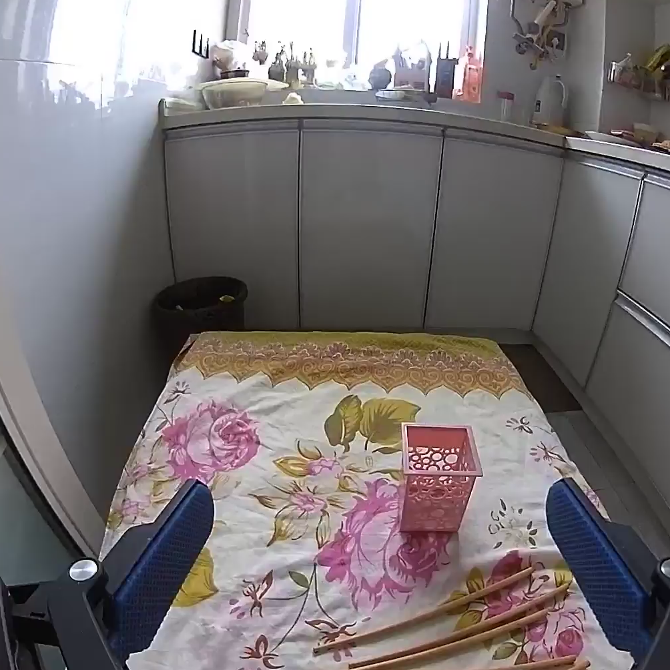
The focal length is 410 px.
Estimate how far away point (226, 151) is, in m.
0.969
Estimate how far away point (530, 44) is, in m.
1.245
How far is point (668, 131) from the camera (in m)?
1.104
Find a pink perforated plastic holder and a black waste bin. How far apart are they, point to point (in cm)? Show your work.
Pink perforated plastic holder: pixel (440, 498), depth ≈ 40.6 cm
Black waste bin: pixel (199, 293), depth ≈ 110.3 cm
Offset in the image plane ≈ 69.1 cm
Depth offset = 110.3 - 40.6 = 69.7 cm
Distance = sqrt(offset in the image plane^2 + depth offset^2) = sqrt(69.1^2 + 69.7^2) = 98.1 cm
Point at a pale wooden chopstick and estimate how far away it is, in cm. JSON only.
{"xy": [517, 576], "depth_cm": 38.0}
